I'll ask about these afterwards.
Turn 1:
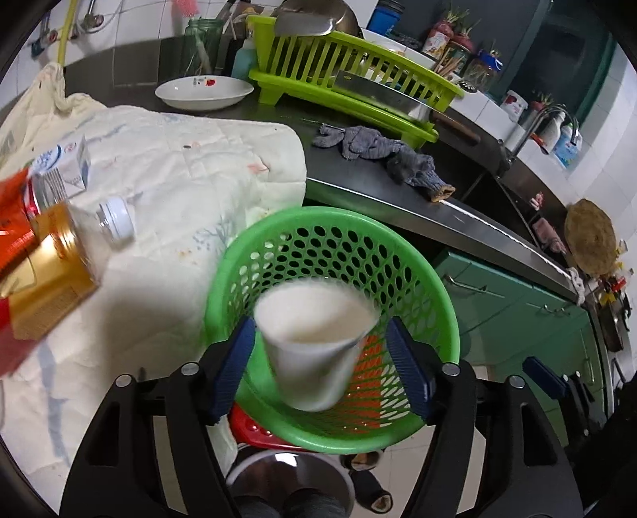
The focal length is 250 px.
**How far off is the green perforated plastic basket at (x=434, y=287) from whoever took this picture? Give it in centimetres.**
In this image, the depth of the green perforated plastic basket at (x=434, y=287) is roughly 28.7cm.

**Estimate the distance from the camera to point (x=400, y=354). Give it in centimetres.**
Seen from the camera, point (x=400, y=354) lies at a depth of 9.4cm.

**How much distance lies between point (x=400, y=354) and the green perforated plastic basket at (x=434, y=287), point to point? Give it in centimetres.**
The straight-line distance between point (x=400, y=354) and the green perforated plastic basket at (x=434, y=287) is 22.2cm.

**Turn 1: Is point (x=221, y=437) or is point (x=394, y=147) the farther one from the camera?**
Looking at point (x=221, y=437) and point (x=394, y=147), the one further back is point (x=394, y=147).

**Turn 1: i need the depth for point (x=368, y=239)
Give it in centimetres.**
Point (x=368, y=239) has a depth from the camera of 33.3cm.

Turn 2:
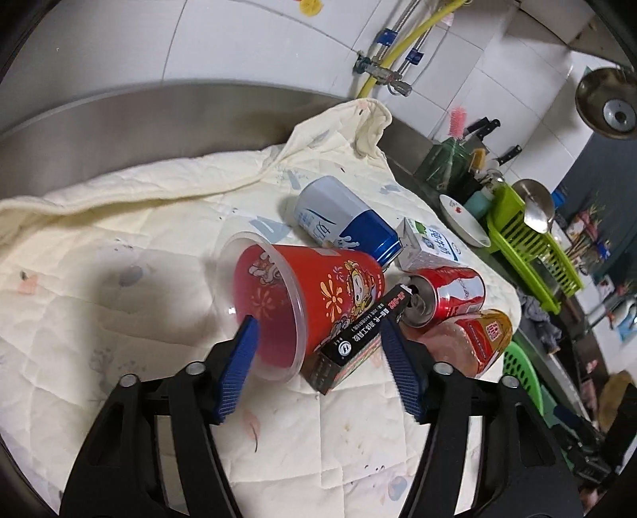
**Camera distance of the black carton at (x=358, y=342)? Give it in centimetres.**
The picture puts the black carton at (x=358, y=342) at a depth of 15.3cm.

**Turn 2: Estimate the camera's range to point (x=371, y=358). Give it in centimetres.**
The scene depth at point (x=371, y=358) is 20.0cm.

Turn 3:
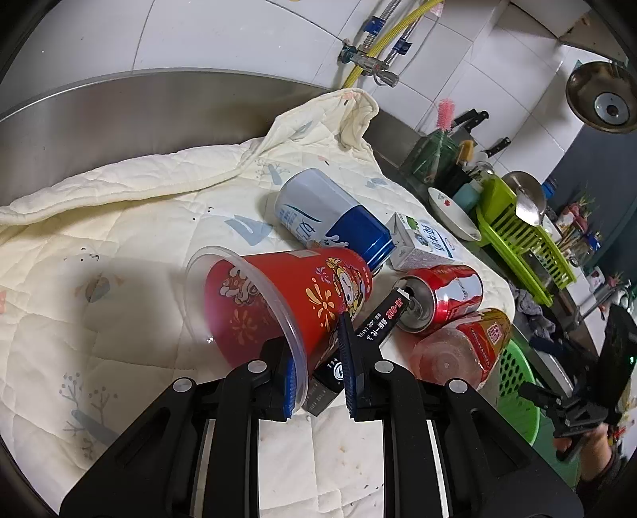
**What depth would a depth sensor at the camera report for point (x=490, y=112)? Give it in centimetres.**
Measured from the camera, point (x=490, y=112) is 59.5cm away.

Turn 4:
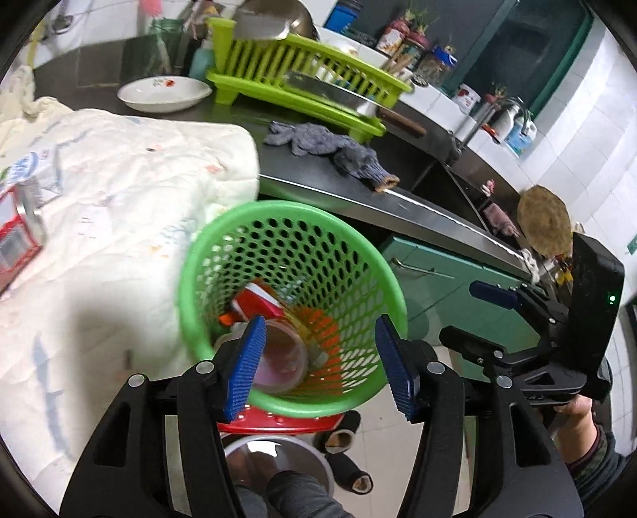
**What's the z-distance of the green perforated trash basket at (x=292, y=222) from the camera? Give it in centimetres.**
From where the picture was taken, the green perforated trash basket at (x=292, y=222) is about 34.7cm away.

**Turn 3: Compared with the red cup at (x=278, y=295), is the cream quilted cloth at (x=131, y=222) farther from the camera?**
yep

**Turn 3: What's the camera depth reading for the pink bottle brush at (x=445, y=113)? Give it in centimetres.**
The pink bottle brush at (x=445, y=113) appears at a camera distance of 54.3cm.

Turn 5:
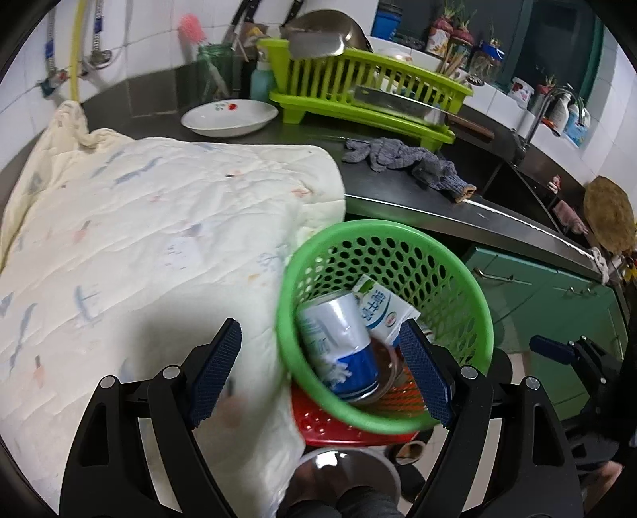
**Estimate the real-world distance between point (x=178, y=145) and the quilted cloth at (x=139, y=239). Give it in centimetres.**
Going straight from point (x=178, y=145) to the quilted cloth at (x=139, y=239) covers 20.9cm.

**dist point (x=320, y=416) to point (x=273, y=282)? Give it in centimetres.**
The direct distance between point (x=320, y=416) and point (x=273, y=282) works out to 30.8cm.

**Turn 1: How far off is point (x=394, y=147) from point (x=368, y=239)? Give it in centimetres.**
Going straight from point (x=368, y=239) to point (x=394, y=147) covers 14.9cm.

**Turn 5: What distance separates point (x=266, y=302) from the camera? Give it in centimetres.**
As far as I can tell, point (x=266, y=302) is 19.9cm from the camera.

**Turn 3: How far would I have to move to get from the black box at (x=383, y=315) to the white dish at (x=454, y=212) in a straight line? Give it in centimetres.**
A straight line from the black box at (x=383, y=315) to the white dish at (x=454, y=212) would be 55.8cm long.

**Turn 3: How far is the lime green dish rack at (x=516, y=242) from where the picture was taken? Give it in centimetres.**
The distance between the lens and the lime green dish rack at (x=516, y=242) is 50.2cm.

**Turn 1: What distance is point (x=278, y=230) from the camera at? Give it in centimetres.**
In camera coordinates, point (x=278, y=230) has a depth of 27.1cm.

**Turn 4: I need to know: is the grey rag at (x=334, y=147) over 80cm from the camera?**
nope

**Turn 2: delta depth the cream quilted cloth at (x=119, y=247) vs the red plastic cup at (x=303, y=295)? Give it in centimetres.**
Seen from the camera, the cream quilted cloth at (x=119, y=247) lies further off than the red plastic cup at (x=303, y=295) by about 4.0cm.

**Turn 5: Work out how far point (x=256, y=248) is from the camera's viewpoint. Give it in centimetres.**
Point (x=256, y=248) is at a depth of 22.0cm.

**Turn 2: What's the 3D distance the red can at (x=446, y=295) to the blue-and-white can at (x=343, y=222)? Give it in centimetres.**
From the red can at (x=446, y=295) to the blue-and-white can at (x=343, y=222) it is 12.0cm.

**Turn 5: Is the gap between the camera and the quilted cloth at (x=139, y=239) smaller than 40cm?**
yep

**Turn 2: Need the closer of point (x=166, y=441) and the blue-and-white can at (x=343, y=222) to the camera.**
Weighing point (x=166, y=441) against the blue-and-white can at (x=343, y=222) for camera distance, the nearer is point (x=166, y=441).

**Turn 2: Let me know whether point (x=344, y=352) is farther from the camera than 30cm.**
nope

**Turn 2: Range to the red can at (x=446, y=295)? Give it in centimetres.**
The red can at (x=446, y=295) is at a depth of 20.9cm.

